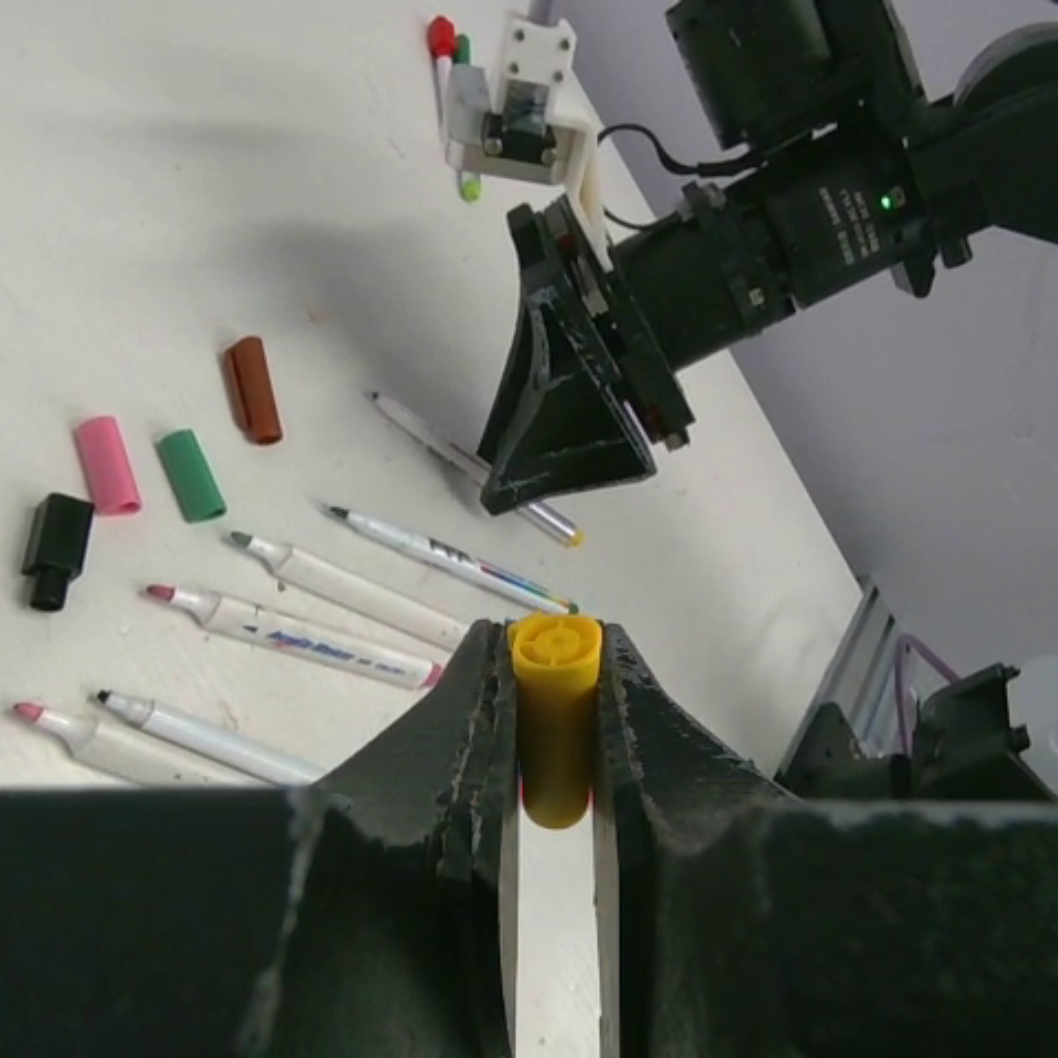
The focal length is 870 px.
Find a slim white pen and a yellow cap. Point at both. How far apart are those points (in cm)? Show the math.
Slim white pen: pixel (155, 717), depth ≈ 24.9 cm
Yellow cap: pixel (556, 651), depth ≈ 11.4 cm
Difference in the image plane ≈ 12.3 cm
Depth difference = 24.9 - 11.4 = 13.5 cm
Distance = √(difference in the image plane² + depth difference²) = √(12.3² + 13.5²) = 18.3 cm
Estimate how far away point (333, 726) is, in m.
0.301
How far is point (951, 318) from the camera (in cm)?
66.7
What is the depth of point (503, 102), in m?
0.275
